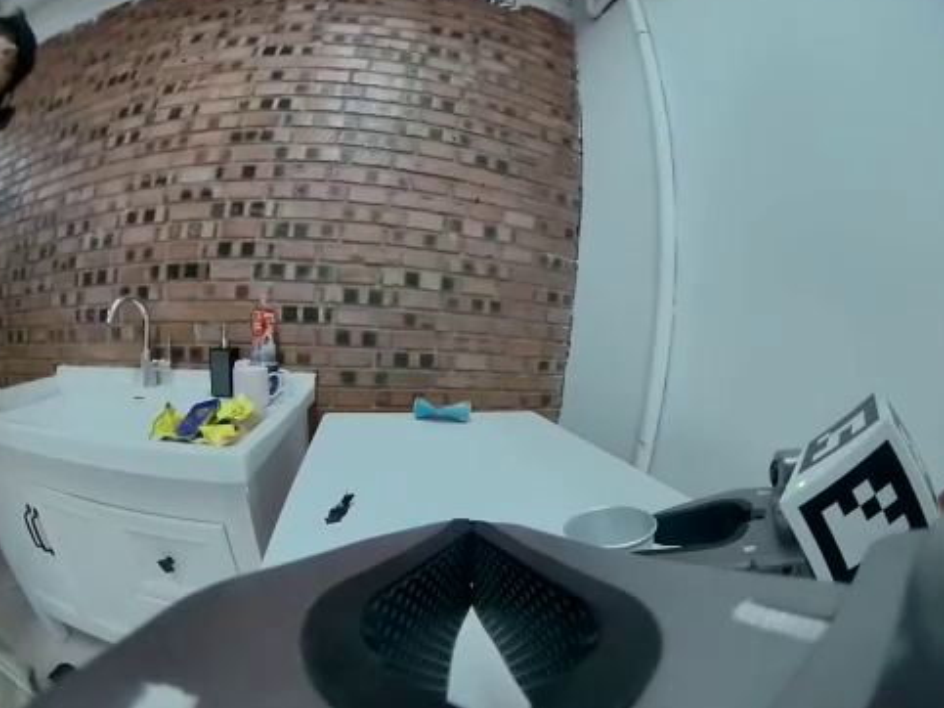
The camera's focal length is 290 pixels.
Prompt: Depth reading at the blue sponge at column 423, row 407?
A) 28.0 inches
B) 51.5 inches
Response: A

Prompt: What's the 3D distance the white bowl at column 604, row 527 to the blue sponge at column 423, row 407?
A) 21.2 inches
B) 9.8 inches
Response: A

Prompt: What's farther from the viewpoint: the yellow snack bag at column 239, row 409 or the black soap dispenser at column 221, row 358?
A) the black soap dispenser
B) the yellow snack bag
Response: A

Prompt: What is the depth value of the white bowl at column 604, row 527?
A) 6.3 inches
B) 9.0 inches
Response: B

